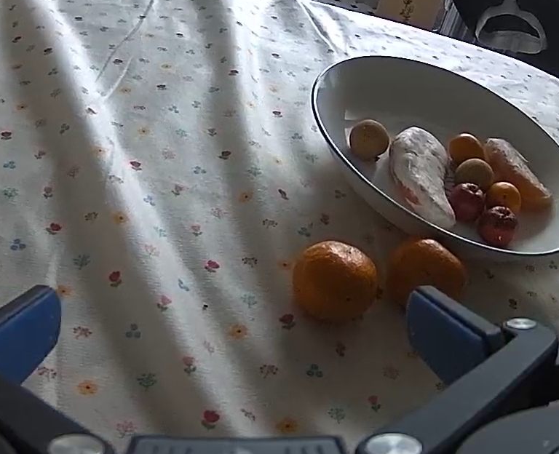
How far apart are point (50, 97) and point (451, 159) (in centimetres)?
28.1

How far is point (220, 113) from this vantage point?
0.358m

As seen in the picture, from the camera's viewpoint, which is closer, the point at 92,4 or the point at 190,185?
the point at 190,185

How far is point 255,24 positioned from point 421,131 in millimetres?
206

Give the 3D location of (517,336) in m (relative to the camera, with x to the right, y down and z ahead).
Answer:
(0.044, 0.021, 0.092)

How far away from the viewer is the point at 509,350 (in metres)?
0.087

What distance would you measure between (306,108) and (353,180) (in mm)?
112

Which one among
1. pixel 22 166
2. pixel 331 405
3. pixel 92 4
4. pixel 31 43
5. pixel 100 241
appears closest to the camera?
pixel 331 405

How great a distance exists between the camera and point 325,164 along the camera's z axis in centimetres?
35.1

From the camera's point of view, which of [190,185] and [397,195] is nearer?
[190,185]

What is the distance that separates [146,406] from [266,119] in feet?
0.743

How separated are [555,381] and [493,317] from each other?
0.711 feet

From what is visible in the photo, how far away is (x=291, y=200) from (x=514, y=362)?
239 mm

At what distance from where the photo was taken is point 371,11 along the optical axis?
2611mm

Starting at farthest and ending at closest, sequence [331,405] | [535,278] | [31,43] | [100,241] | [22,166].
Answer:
[31,43] → [535,278] → [22,166] → [100,241] → [331,405]

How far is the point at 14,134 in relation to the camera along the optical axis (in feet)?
0.964

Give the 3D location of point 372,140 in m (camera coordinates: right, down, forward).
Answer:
(0.061, -0.055, 0.346)

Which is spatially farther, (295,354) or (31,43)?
(31,43)

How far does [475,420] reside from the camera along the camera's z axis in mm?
70

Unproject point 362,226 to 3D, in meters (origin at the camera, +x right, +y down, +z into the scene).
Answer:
(0.049, 0.000, 0.317)

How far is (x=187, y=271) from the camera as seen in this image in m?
0.261

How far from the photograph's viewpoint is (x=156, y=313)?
0.233 m

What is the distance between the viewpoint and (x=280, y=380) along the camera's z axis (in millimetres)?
233
